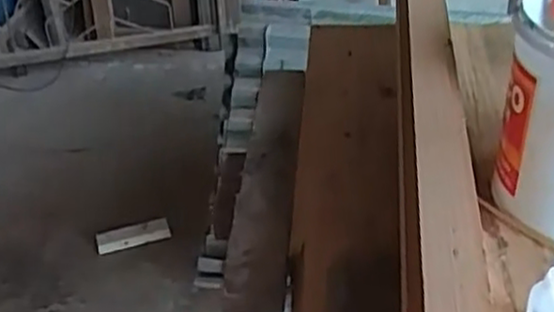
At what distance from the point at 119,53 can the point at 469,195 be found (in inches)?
92.57

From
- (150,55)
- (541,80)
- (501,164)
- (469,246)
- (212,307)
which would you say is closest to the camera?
(469,246)

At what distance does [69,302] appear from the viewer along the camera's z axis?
183.9cm

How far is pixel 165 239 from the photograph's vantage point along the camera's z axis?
197.9cm

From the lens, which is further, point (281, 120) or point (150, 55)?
point (150, 55)

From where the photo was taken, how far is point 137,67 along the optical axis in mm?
2751

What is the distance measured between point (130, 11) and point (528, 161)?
2.133m

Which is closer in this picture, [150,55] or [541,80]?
[541,80]

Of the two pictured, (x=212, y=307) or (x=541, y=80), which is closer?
(x=541, y=80)

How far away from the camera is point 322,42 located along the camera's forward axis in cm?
95.7

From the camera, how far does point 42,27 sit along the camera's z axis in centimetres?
268.8

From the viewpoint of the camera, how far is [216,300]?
1.865 metres

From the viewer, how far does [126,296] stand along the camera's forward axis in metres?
1.904

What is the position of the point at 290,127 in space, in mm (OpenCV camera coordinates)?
(15, -33, 827)

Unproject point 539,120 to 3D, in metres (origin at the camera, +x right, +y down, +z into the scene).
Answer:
(0.221, -0.030, 0.613)

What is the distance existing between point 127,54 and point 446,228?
235.4cm

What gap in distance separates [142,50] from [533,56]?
2260 mm

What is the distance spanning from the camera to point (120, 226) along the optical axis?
2.015m

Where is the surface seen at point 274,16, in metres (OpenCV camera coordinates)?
(-0.007, -0.370, 1.930)

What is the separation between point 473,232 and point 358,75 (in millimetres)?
447

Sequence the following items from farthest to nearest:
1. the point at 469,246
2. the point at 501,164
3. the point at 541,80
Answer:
the point at 501,164 → the point at 541,80 → the point at 469,246

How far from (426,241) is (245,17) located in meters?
1.588

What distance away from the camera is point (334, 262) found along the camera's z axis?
2.079 feet
